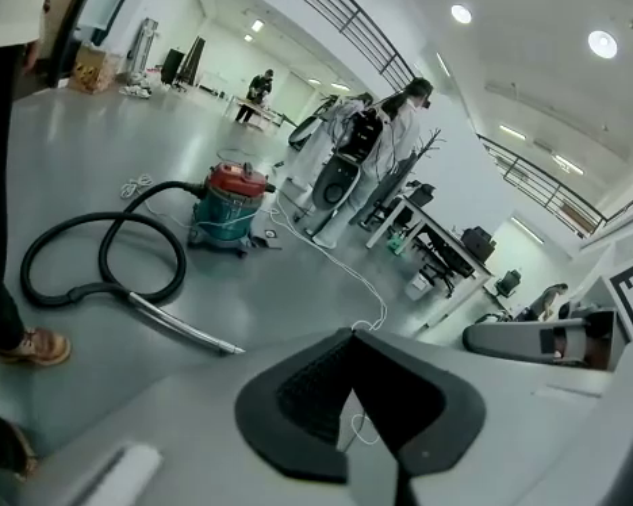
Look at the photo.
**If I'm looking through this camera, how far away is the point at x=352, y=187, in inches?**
56.5 in.

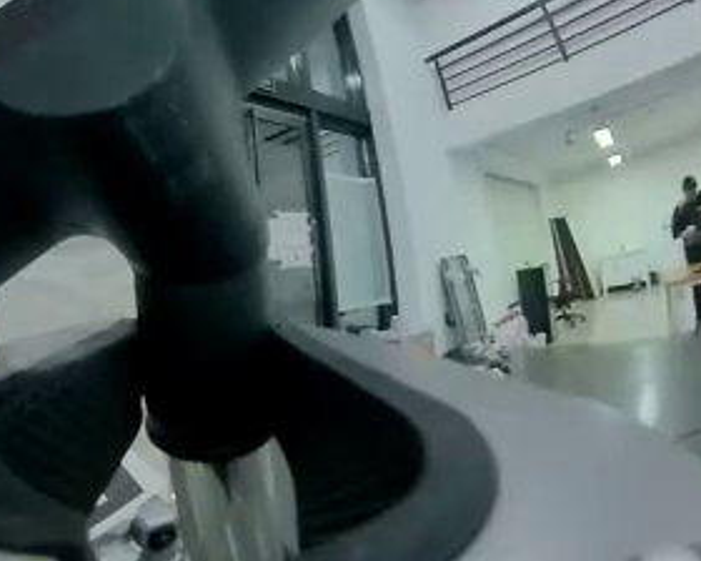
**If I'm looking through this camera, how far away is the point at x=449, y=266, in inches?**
164.7 in.

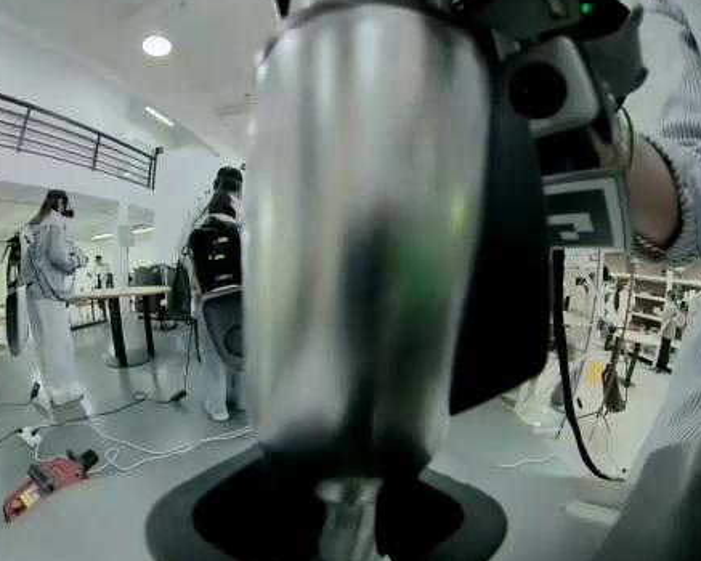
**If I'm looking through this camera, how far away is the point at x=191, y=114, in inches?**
209.1 in.

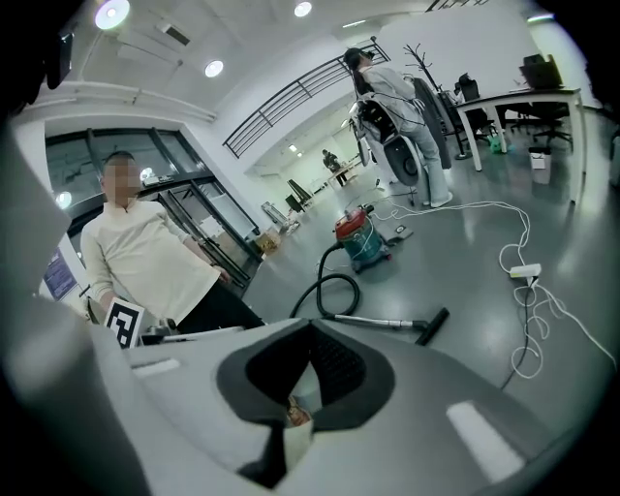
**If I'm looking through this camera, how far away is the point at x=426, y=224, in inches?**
41.7 in.

